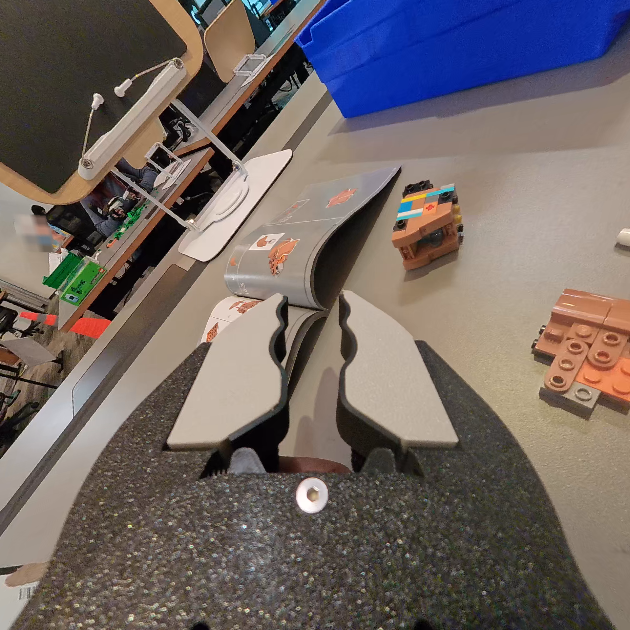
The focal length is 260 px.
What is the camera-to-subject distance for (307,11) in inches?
66.07

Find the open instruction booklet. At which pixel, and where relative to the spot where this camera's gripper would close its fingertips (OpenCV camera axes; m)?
[306,238], offset (-0.006, -0.051, 0.064)

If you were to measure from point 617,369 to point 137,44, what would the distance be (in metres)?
0.581

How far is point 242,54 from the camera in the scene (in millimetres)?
1590

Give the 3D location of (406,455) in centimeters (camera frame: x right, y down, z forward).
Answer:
(2.2, 3.4, 6.3)

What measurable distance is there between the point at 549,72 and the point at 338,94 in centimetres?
22.2

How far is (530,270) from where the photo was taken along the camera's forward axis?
0.145 meters

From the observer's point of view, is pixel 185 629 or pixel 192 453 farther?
pixel 192 453

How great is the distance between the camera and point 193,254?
42.6 centimetres

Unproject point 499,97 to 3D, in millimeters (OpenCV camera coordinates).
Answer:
(157, -185, 225)

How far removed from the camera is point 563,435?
4.23 inches

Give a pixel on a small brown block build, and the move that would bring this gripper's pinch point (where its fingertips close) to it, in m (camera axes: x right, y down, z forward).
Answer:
[426, 228], offset (0.068, -0.043, 0.016)

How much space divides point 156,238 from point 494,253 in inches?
69.72

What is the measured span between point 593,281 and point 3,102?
57.3 centimetres

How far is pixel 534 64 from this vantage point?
210 mm

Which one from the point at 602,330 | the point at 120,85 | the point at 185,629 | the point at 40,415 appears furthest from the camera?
the point at 40,415

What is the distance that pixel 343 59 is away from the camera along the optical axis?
11.55 inches

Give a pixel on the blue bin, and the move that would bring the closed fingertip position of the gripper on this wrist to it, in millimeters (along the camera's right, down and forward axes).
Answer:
[460, 47], offset (125, -219, 82)

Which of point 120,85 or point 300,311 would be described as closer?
point 300,311

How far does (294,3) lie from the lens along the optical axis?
4145 mm
